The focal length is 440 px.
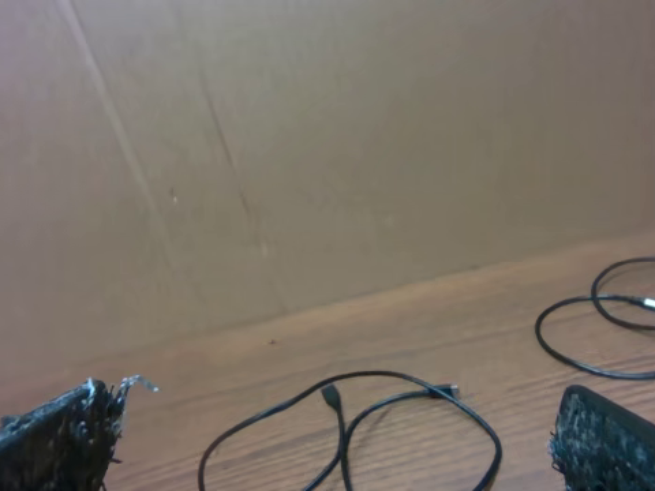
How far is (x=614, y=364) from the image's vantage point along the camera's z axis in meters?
0.402

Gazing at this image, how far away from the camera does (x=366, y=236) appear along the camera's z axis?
651 mm

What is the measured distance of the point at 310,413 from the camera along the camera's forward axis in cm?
47.4

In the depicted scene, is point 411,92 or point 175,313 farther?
point 175,313

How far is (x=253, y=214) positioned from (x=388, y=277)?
222mm

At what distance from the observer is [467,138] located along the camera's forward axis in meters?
0.590

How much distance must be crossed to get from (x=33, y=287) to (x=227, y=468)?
493 mm

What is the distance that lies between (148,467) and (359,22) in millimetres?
569

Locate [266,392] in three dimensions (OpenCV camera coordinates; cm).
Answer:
(-7.2, 17.5, 53.3)

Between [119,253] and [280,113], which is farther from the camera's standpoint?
[119,253]

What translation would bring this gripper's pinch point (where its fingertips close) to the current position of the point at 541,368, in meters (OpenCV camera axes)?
(0.208, 0.087, 0.333)

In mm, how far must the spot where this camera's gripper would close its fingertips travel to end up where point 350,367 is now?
445

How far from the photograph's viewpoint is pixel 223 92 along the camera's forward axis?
0.594 metres

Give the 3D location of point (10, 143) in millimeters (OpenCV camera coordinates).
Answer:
(-451, -145, 642)

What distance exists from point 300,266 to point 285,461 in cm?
30.8

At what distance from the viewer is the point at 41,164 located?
0.649 metres

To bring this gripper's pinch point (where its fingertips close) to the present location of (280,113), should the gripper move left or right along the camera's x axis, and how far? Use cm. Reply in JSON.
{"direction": "left", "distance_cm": 6.6}

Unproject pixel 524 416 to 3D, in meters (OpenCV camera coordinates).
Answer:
(0.175, 0.151, 0.383)

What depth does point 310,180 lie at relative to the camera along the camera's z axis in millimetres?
629

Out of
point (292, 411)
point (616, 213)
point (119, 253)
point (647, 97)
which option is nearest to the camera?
point (292, 411)

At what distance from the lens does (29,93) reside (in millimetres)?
615

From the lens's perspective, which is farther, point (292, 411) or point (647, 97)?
point (647, 97)

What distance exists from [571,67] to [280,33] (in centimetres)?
37.3

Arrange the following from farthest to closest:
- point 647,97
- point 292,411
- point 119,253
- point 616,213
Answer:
1. point 119,253
2. point 616,213
3. point 647,97
4. point 292,411

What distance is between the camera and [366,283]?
67.7cm

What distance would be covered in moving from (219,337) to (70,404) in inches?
25.22

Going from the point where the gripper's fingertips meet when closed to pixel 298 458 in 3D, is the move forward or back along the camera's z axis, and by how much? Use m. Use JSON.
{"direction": "forward", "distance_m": 0.326}
